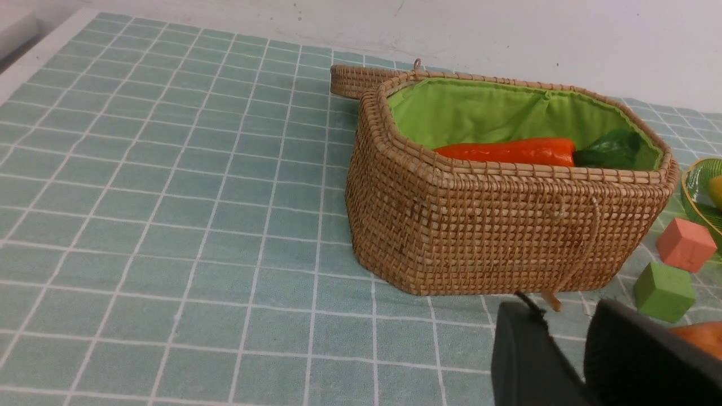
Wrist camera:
Measured across, the wicker basket at (x=470, y=227) comes to 0.26 m.
In camera coordinates, the wicker basket at (x=470, y=227) has a depth of 0.38 m.
The distance from the camera to the green cube at (x=665, y=298) comes out to 0.44 m.
The Euclidean distance from the green cube at (x=665, y=298) to the carrot at (x=537, y=151) measures 0.17 m.
